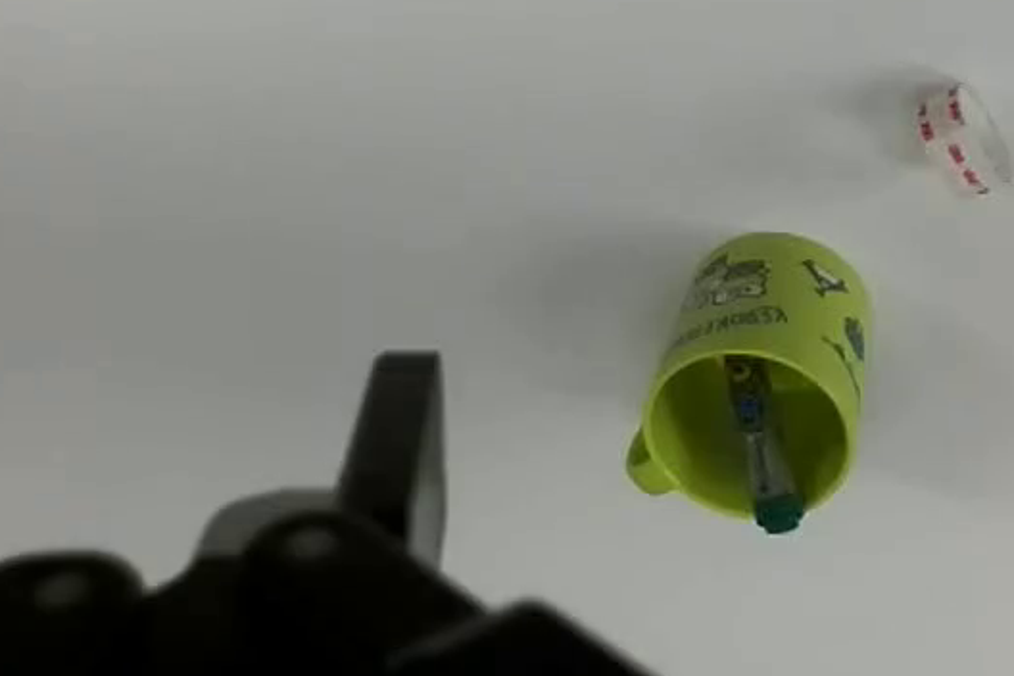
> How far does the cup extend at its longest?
12.4 cm
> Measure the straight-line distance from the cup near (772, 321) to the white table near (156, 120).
31.8 cm
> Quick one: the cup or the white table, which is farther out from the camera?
the white table
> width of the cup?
7.9 cm
